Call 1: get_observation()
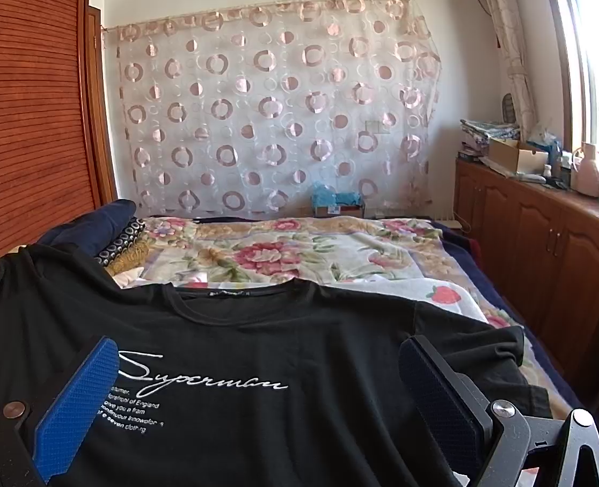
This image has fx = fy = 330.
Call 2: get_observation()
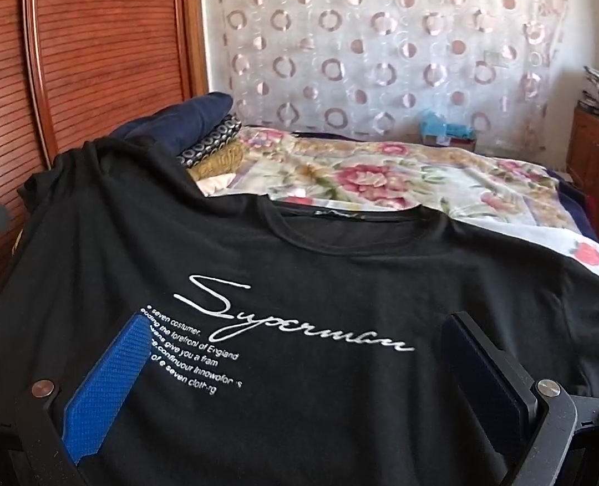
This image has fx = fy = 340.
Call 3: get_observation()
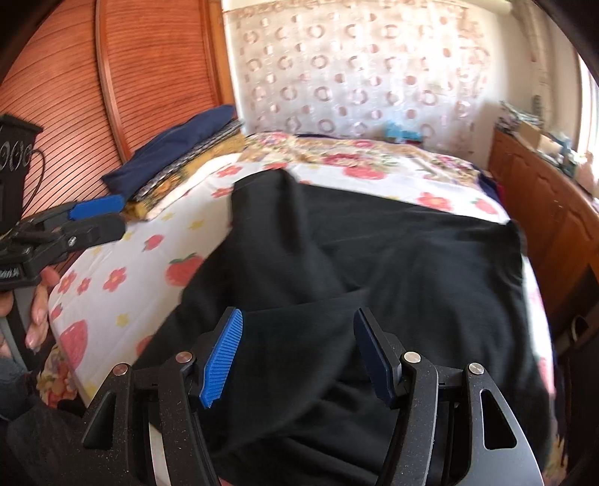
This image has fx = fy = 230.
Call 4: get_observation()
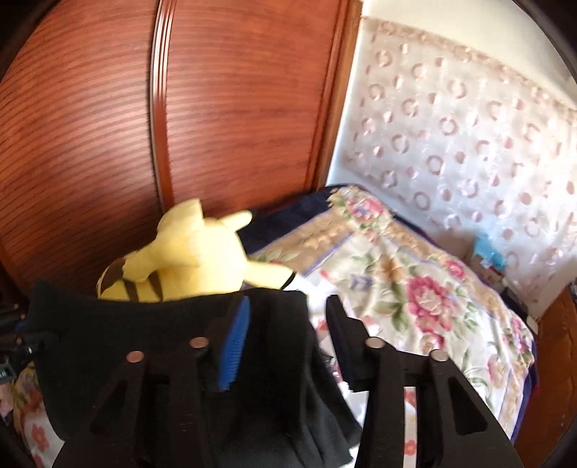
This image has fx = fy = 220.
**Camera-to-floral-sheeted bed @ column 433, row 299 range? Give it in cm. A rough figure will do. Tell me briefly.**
The floral-sheeted bed @ column 433, row 299 sits about 62 cm away.

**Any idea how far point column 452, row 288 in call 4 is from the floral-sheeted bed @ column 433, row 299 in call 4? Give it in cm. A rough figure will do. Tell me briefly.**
Roughly 14 cm in a straight line.

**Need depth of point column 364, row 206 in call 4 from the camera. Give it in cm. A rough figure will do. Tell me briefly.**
Roughly 96 cm.

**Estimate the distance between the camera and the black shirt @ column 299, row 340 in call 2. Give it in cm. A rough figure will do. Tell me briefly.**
Roughly 30 cm from the viewpoint.

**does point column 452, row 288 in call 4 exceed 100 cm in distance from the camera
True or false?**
False.

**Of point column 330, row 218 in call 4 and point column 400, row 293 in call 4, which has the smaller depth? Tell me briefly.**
Closer: point column 400, row 293 in call 4

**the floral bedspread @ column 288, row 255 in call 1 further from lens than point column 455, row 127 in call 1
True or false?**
False.

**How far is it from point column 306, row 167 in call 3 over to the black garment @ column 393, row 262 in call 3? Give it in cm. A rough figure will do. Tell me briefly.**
Approximately 24 cm.

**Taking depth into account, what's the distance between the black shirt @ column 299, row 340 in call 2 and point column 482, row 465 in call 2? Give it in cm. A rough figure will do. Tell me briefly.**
19 cm

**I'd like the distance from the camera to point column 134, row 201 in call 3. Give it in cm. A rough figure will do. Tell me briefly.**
Somewhere near 26 cm.

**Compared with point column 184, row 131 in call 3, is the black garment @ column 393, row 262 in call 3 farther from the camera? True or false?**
False.

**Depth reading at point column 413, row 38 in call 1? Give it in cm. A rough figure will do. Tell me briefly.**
Point column 413, row 38 in call 1 sits about 177 cm away.

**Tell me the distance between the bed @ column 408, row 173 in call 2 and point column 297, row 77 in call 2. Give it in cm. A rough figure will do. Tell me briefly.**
Estimated: 127 cm.

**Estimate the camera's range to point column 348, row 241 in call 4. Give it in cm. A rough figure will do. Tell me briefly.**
It's 76 cm away.

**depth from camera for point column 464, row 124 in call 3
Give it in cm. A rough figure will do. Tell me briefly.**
Looks like 135 cm.

